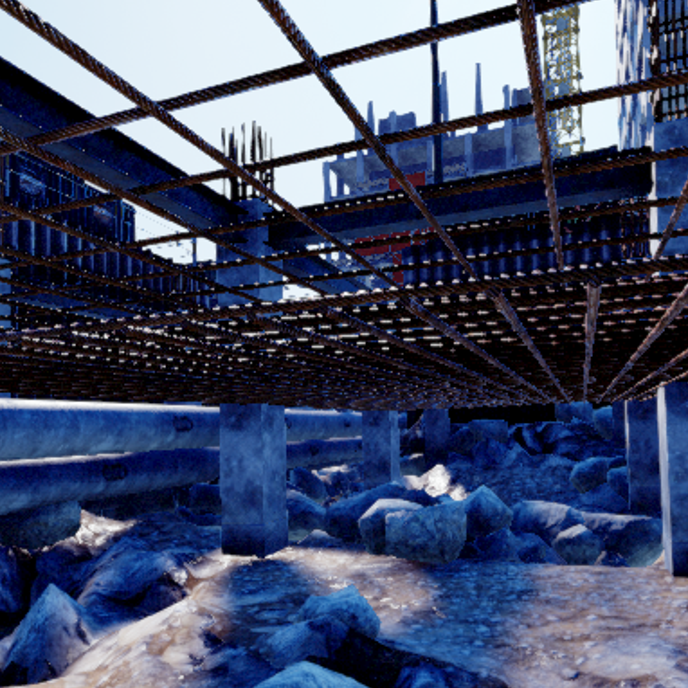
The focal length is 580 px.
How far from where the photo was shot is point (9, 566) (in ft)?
22.1

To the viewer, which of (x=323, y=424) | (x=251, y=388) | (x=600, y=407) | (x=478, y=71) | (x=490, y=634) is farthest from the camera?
(x=478, y=71)

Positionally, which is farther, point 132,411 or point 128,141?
point 132,411

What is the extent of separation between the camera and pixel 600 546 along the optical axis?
6.96 m

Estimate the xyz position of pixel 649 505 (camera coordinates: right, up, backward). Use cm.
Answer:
(531, -283, -954)

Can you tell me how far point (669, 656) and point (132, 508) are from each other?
8739 mm

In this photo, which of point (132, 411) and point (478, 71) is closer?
point (132, 411)

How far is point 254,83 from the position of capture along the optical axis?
1517 millimetres

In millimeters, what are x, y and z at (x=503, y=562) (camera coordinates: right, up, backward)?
(1731, -2385, -5937)

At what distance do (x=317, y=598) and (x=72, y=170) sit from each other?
10.6 ft

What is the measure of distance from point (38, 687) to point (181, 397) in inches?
96.6

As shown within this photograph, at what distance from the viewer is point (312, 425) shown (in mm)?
12771

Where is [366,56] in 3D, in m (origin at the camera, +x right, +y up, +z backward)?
(0.06, 0.65, -1.41)

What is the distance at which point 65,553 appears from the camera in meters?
7.32

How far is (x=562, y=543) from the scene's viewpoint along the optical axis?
7.13 m

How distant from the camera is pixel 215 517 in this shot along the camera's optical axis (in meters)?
9.71

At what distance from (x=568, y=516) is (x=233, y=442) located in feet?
15.3

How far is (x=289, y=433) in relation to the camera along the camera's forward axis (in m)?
11.8

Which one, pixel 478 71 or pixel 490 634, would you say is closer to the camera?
pixel 490 634

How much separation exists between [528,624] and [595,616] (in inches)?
21.3

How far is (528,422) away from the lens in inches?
693

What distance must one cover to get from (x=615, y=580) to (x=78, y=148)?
19.8 ft

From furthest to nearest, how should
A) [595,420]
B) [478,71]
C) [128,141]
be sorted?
[478,71] > [595,420] > [128,141]
